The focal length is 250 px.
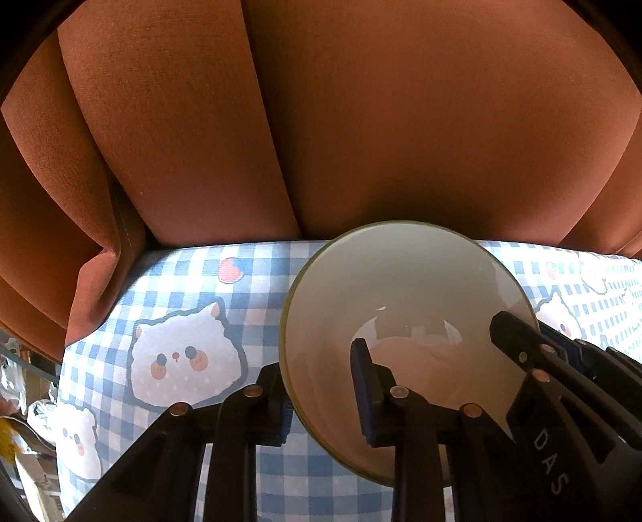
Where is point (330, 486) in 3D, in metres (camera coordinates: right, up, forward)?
(0.004, -0.124, 0.110)

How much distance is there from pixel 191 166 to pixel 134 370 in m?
0.16

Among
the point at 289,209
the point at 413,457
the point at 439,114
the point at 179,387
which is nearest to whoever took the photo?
the point at 413,457

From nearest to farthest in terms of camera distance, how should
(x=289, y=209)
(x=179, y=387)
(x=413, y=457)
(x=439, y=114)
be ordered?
(x=413, y=457)
(x=439, y=114)
(x=179, y=387)
(x=289, y=209)

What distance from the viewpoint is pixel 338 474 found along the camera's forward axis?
0.378 feet

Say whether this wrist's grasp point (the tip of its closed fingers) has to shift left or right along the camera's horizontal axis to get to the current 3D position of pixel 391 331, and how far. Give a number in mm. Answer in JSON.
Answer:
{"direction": "right", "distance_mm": 39}

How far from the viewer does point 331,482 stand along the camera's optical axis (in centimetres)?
11.2

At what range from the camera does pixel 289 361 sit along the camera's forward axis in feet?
0.29

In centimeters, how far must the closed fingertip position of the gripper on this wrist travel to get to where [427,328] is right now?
6.1

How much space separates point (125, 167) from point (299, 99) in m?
0.12

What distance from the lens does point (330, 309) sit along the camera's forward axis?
0.12 meters

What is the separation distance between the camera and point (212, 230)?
0.19 metres

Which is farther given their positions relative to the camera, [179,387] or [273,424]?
[179,387]

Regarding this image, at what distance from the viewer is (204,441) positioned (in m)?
0.06

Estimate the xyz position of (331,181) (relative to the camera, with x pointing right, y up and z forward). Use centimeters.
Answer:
(0.6, 7.1, 16.7)

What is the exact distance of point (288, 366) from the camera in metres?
0.09

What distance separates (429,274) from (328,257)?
0.197 feet

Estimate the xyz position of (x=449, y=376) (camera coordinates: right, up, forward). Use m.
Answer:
(0.071, -0.054, 0.120)

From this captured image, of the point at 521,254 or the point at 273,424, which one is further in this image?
the point at 521,254

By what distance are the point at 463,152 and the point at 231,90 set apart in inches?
6.12

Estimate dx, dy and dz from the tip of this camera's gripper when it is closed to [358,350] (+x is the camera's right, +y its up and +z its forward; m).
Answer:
(0.015, 0.006, -0.032)

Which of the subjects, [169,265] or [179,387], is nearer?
[179,387]

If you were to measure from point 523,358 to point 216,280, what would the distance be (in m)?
0.21

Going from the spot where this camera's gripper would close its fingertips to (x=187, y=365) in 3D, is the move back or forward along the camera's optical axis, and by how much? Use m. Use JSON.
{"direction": "forward", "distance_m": 0.019}

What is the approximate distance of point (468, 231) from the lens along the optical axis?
0.725 ft

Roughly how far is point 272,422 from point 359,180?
6.27 inches

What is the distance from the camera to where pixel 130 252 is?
0.17 metres
